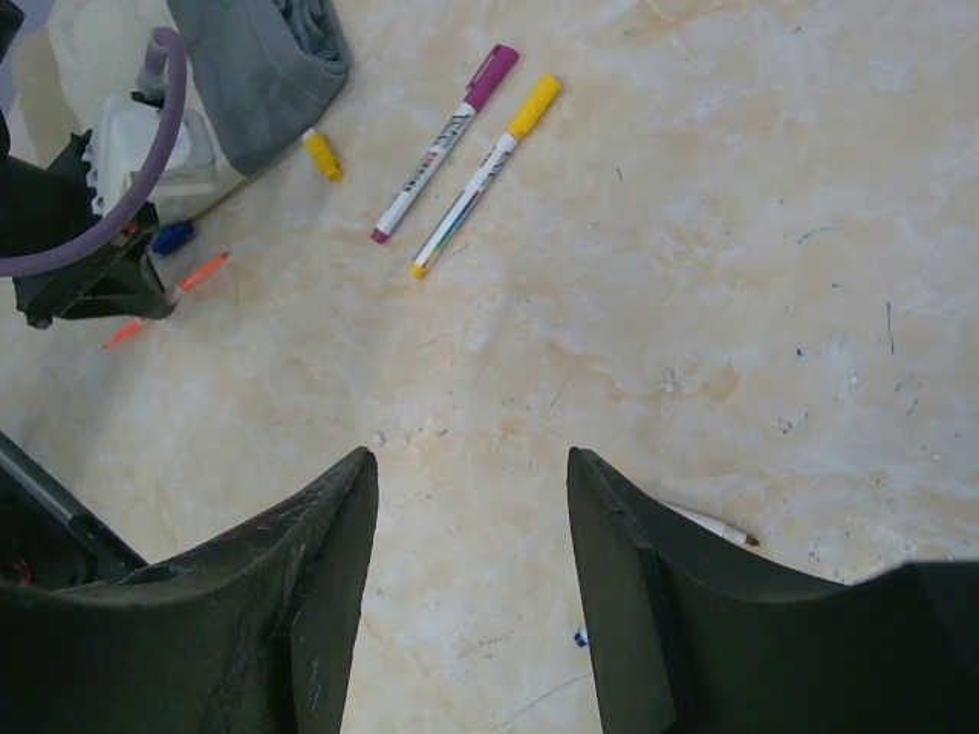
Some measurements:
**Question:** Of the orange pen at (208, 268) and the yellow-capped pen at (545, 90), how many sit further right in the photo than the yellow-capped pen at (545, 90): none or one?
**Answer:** none

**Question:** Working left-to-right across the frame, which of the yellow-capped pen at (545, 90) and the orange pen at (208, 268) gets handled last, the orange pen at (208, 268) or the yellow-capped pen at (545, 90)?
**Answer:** the yellow-capped pen

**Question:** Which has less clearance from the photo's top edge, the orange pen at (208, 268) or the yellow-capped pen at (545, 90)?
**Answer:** the yellow-capped pen

